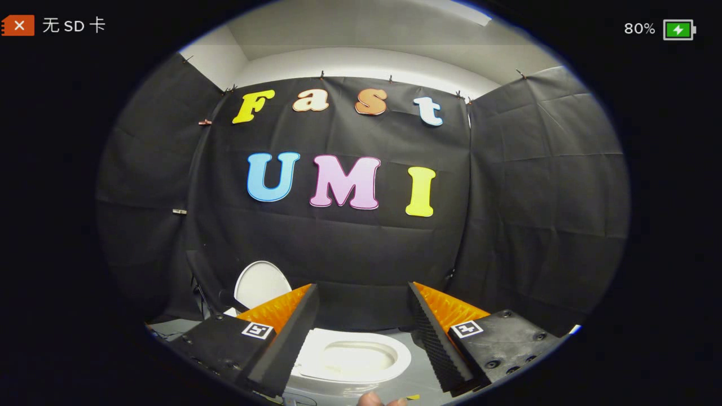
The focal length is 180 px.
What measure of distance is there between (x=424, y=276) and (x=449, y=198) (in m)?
0.534

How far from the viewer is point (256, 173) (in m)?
0.878

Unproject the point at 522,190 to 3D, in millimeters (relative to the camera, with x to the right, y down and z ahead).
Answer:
(749, -109, 648)

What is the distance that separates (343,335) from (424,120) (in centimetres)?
134.3

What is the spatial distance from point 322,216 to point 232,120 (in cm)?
101.1

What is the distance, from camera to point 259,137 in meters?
0.886

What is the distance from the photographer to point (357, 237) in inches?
36.03

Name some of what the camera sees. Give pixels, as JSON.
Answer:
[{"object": "open toilet seat", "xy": [352, 358]}, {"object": "toilet lid", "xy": [260, 283]}]

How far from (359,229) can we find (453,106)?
1.151m

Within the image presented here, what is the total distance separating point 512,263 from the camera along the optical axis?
645mm

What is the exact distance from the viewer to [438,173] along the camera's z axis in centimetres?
98.1

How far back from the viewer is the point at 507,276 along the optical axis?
2.141 feet

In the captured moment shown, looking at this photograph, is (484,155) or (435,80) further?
(435,80)

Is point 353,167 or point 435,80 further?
point 435,80

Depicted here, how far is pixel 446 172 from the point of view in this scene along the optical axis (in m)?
0.985

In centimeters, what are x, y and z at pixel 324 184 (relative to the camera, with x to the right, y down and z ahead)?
(-21.1, -15.1, 91.4)

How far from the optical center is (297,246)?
88.5cm
